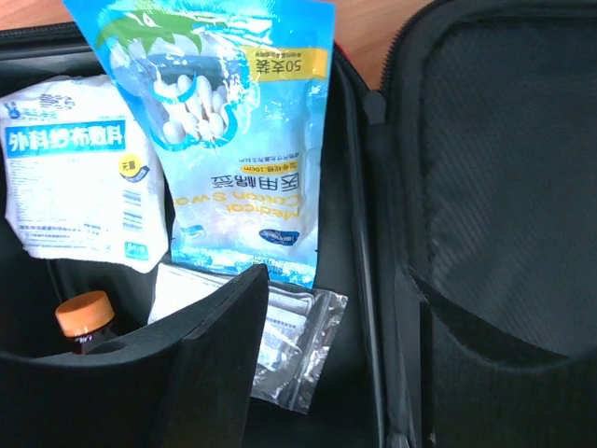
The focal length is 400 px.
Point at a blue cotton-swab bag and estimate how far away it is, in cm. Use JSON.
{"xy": [234, 140], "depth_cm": 18.3}
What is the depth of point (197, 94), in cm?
16.9
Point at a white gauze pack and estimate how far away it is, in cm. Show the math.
Location: (76, 191)
Endpoints: (71, 78), (91, 260)
Span in the image = √((91 - 71)² + (260 - 78)²) = 183 px
True span ≈ 10.5 cm
Depth = focal length · true span / span in the image = 400 · 10.5 / 183 = 23.0 cm
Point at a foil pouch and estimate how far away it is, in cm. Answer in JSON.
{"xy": [299, 345], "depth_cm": 26.4}
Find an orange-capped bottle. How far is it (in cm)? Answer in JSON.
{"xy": [86, 317], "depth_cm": 24.1}
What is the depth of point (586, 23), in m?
0.176
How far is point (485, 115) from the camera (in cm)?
16.6
